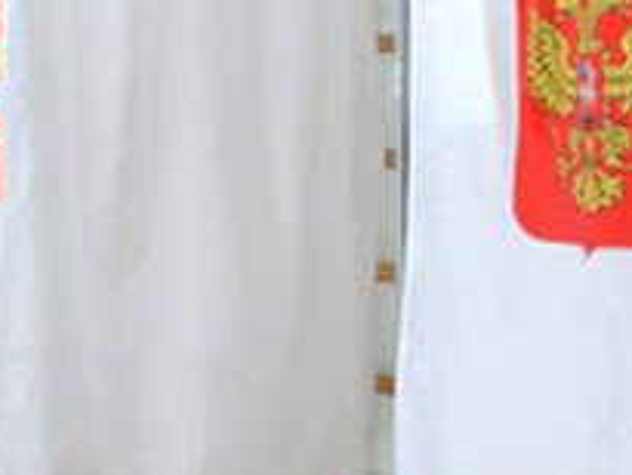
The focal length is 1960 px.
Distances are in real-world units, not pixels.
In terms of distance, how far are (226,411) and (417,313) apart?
2.00 feet

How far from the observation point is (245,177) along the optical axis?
8.91 feet

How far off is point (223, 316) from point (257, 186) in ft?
0.61

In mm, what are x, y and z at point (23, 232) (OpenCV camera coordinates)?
(-386, -6, 2578)

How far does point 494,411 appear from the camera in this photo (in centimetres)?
207

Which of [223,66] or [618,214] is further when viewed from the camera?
[223,66]

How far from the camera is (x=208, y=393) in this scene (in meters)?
2.71

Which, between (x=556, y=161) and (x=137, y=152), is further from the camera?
(x=137, y=152)

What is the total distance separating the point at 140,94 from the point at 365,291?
18.3 inches

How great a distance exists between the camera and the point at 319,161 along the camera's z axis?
278 cm

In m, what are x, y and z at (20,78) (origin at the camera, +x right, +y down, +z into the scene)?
(-0.39, -0.21, 2.56)

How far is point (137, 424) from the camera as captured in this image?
2683 mm

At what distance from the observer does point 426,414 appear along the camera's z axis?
85.9 inches

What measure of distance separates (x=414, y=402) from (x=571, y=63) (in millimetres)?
458

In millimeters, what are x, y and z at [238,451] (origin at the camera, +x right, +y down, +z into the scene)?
(-107, 297, 2735)

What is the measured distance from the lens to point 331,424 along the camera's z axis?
2.82 metres

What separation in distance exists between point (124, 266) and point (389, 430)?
90cm

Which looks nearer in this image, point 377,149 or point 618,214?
point 618,214

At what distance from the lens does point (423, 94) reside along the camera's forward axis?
2175mm

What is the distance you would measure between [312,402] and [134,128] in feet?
1.58

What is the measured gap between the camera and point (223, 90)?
2692 mm
